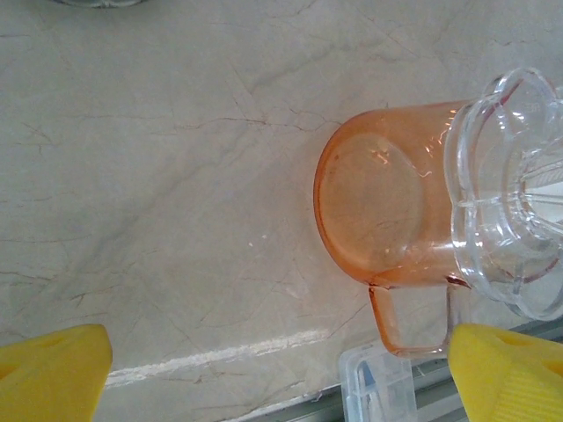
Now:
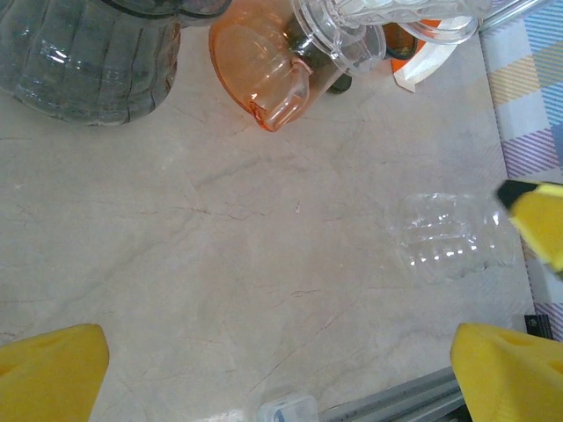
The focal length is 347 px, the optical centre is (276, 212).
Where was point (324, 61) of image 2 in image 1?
out of view
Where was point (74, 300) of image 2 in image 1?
[111, 238]
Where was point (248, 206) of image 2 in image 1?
[320, 112]
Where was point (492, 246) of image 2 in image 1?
out of view
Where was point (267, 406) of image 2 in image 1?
[350, 354]
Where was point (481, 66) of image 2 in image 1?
out of view
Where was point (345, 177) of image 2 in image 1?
[451, 67]
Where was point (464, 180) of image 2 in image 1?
out of view
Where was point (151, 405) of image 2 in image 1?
[213, 353]
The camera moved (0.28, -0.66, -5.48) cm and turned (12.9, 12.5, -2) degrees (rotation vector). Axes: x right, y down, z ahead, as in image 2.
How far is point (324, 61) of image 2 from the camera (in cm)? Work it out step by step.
Same point in image 1: out of view, so can't triangulate
Depth ≈ 22.8 cm
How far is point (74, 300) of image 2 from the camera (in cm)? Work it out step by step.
Same point in image 1: (111, 238)
Lens distortion: small
Without the rotation = (111, 238) rotated by (-12.9, -12.5, 2) degrees = (-8, 321)
Disparity in x = -8 - 74 = -82 px
Pixels from centre = -8 - 276 = -284 px
Depth = (focal length * move right - pixels from centre * move ahead) / disparity = (347 * 0.28 - (-284) * (-5.48)) / (-82) = (97.16 - 1556.32) / (-82) = -1459.16 / (-82) = 17.8 cm
